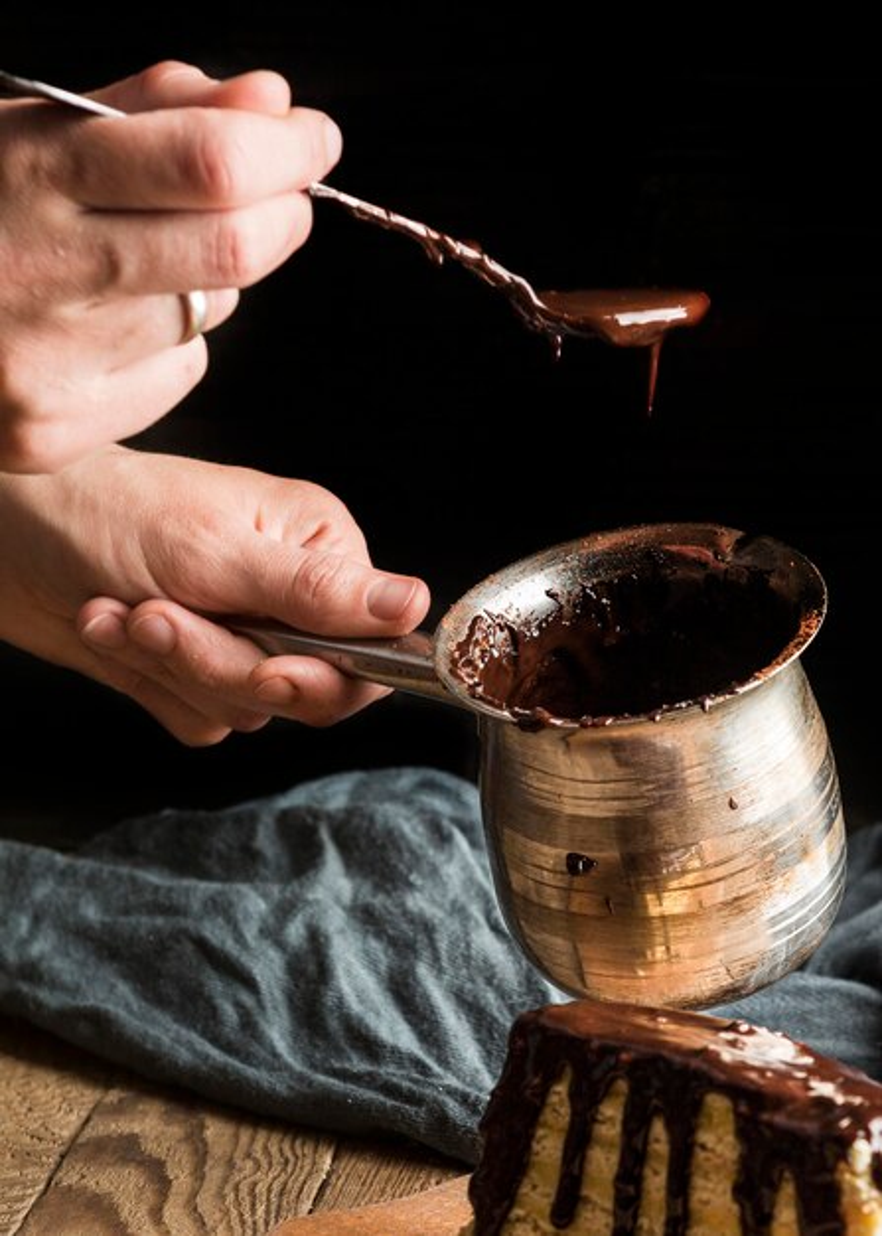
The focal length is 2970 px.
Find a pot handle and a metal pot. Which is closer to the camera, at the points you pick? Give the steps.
Pot handle: pixel (354, 654), depth ~ 69.1 cm
Metal pot: pixel (650, 772), depth ~ 61.4 cm
Comparison: 61.4 < 69.1
Closer to the camera: metal pot
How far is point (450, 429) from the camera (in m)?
0.85
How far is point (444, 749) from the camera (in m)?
0.91
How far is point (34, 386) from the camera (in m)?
0.61
